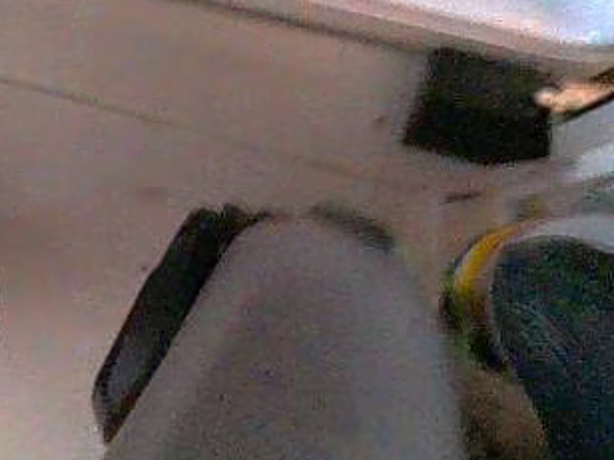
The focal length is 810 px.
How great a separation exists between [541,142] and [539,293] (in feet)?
1.360

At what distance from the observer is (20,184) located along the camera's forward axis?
550 millimetres

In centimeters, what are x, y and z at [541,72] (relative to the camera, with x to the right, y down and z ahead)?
(13.4, -9.2, 48.5)

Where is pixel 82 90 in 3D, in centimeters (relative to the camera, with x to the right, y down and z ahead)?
(-15.6, -9.8, 54.6)

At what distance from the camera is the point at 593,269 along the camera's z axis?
0.090m

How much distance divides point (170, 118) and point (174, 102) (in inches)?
0.45

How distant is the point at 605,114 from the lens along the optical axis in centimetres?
42.3

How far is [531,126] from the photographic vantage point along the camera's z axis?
0.492 m

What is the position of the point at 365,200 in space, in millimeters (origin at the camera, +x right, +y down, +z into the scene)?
(38, -21, 557)

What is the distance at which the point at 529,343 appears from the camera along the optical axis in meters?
0.100

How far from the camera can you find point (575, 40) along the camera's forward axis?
43.1cm

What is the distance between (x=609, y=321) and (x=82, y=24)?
51.4cm

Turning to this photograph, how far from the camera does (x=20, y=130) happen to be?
0.547m

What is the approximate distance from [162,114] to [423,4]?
7.94 inches

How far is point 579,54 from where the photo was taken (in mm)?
441

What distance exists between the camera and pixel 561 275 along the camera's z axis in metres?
0.094
